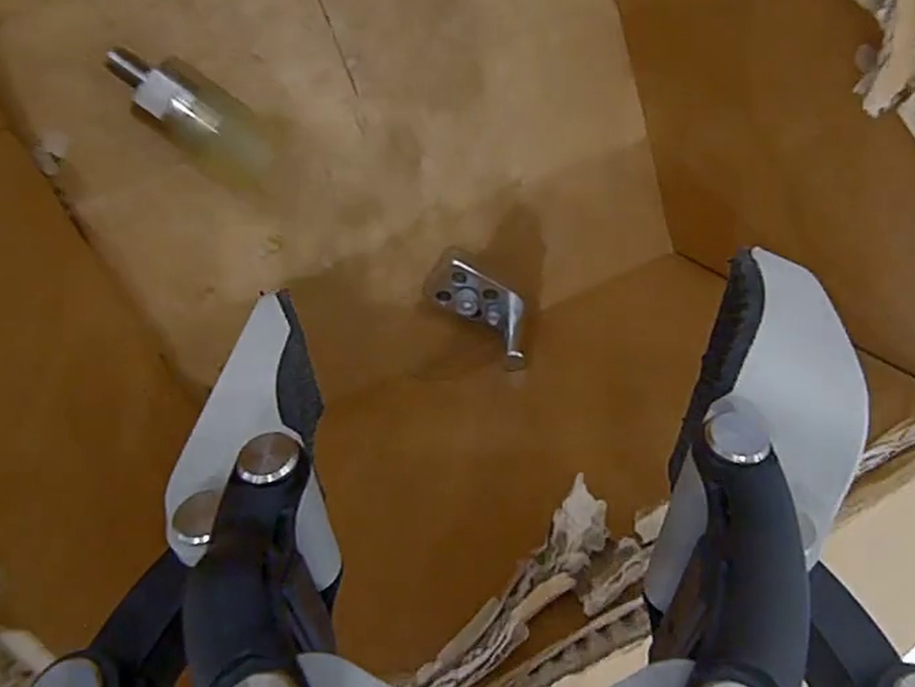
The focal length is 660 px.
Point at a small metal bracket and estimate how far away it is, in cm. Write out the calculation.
Position in the image: (456, 285)
Edge pixels: (435, 265), (521, 338)
Size in pixels = √((521 − 435)² + (338 − 265)²) = 113 px
Real size ≈ 4.6 cm
Depth = focal length × real size / size in pixels = 660 × 4.6 / 113 = 26.9 cm
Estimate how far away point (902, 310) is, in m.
0.19
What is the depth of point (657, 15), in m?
0.24
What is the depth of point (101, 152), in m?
0.22
